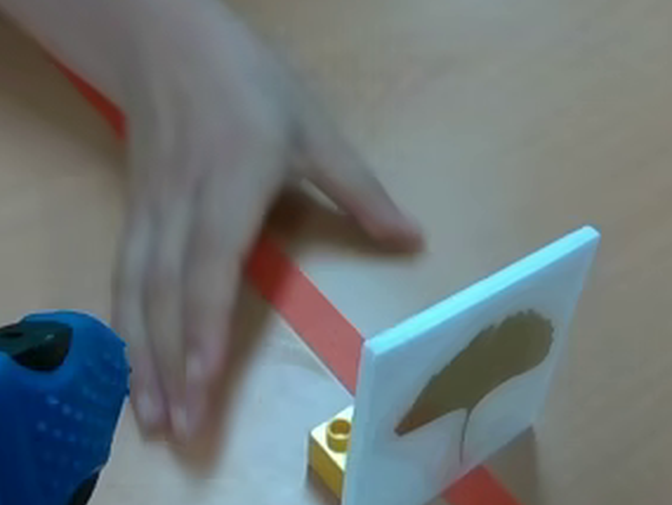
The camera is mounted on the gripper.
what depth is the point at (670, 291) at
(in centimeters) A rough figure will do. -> Roughly 39 centimeters from the viewpoint.
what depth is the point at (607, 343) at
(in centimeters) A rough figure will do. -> Roughly 36 centimeters from the viewpoint.
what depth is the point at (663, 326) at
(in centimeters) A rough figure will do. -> Roughly 37 centimeters from the viewpoint.
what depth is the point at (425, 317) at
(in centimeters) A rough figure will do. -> Roughly 24 centimeters from the viewpoint.
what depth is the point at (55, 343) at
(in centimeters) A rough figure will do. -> Roughly 10 centimeters from the viewpoint.
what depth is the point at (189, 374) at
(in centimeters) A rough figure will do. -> Roughly 34 centimeters from the viewpoint.
